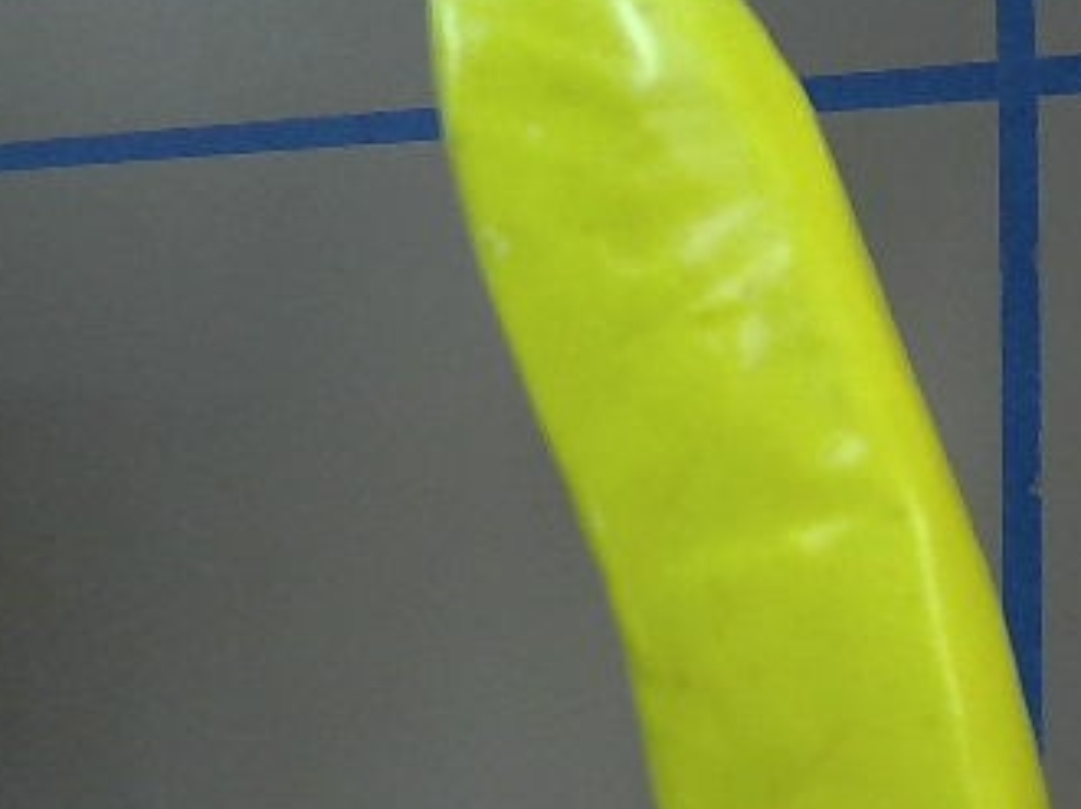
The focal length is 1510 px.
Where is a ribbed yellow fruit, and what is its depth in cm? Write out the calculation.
Pixel: (660, 221)
Edge pixels: (577, 505), (925, 411)
Apparent size = √((925 - 577)² + (505 - 411)²) = 360 px
Real size ≈ 3.4 cm
Depth = focal length · real size / apparent size = 1510 · 3.4 / 360 = 14.3 cm
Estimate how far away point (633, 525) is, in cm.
14.0
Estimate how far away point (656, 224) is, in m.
0.14
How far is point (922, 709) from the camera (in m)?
0.13
